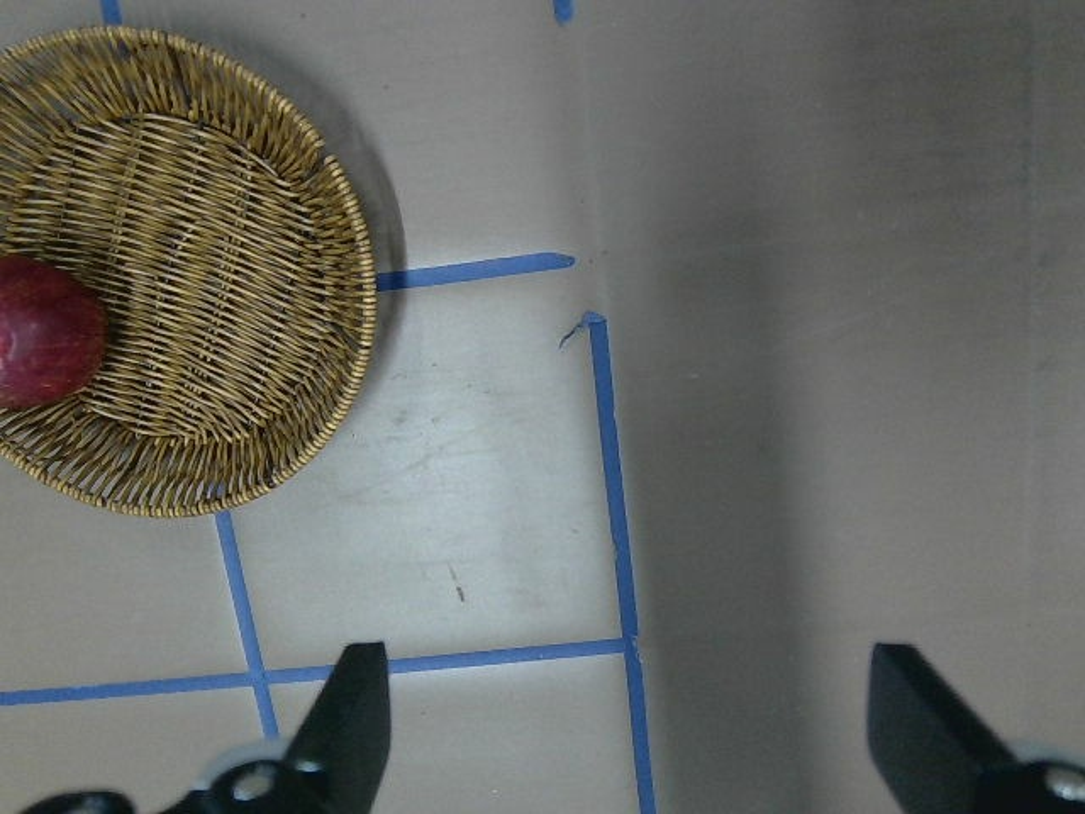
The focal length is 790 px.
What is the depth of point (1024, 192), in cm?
41.5
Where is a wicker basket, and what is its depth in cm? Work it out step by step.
Pixel: (163, 177)
Edges: (188, 41), (188, 514)
Span in the image = 514 - 41 = 473 px
Actual span ≈ 24.0 cm
Distance = focal length × actual span / span in the image = 790 × 24.0 / 473 = 40.1 cm
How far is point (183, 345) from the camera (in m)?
0.442
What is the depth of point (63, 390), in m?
0.408
